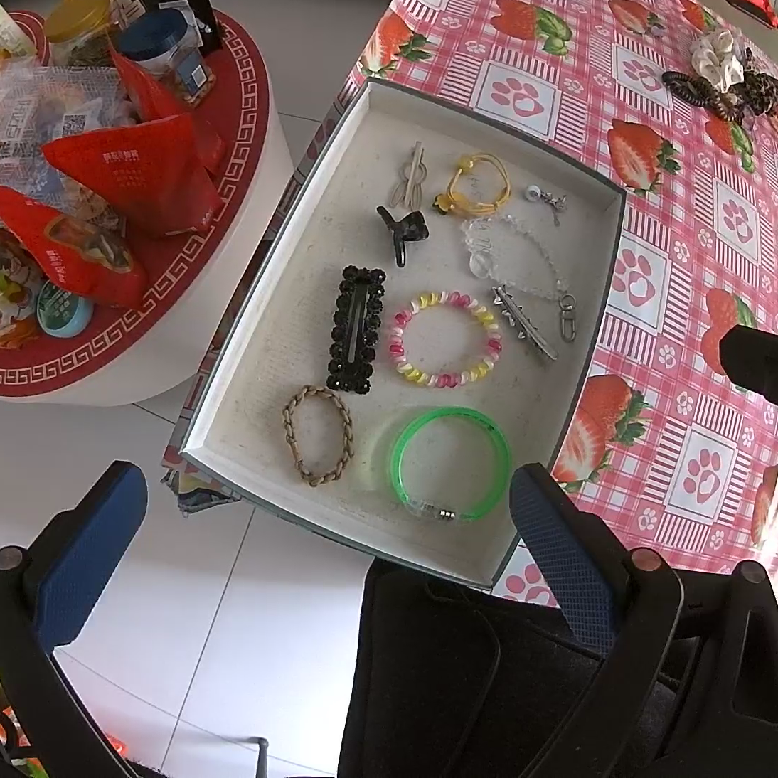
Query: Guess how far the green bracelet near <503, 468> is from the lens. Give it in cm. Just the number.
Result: 25.2
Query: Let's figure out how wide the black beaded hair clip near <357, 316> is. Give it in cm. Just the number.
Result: 2.8
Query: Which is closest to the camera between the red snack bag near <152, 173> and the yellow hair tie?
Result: yellow hair tie
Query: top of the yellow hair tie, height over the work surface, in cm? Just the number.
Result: 1.8
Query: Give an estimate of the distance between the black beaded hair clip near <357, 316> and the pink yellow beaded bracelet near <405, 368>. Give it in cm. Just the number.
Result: 4.4
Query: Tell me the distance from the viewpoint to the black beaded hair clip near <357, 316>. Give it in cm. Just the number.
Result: 26.9
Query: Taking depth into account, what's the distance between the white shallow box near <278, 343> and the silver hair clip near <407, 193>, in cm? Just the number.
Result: 13.5
